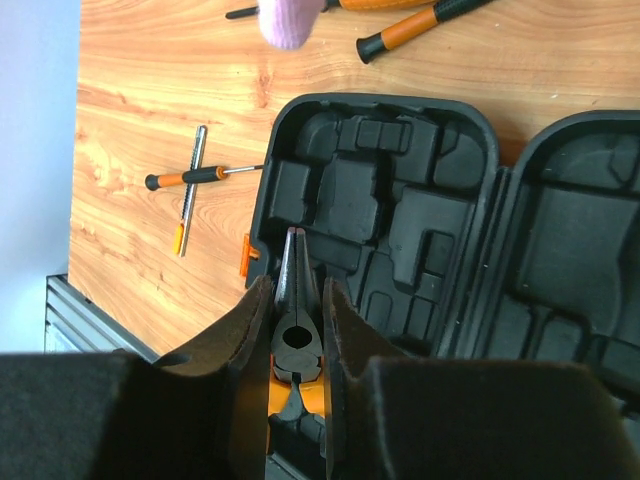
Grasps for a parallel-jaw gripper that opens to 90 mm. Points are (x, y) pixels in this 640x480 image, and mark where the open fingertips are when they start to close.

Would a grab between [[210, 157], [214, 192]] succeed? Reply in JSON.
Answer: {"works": true}

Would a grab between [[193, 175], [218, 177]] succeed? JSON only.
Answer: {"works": false, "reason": "too_narrow"}

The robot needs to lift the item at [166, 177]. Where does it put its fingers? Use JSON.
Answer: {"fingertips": [[205, 156], [207, 195]]}

